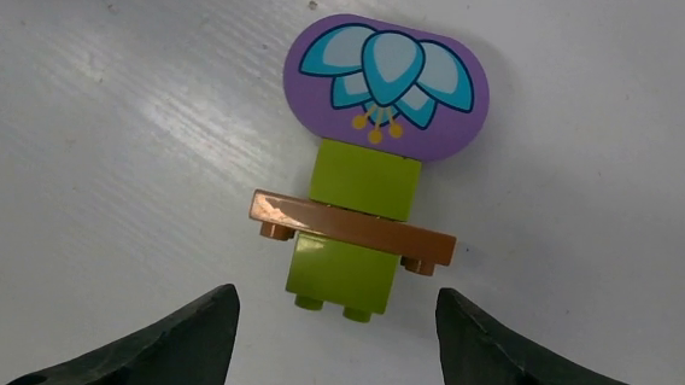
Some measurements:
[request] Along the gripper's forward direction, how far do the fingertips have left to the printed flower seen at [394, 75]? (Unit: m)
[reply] approx. 0.042 m
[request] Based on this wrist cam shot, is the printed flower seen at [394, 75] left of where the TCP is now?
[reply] no
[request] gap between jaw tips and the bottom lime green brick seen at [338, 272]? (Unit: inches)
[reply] approx. 0.5 in
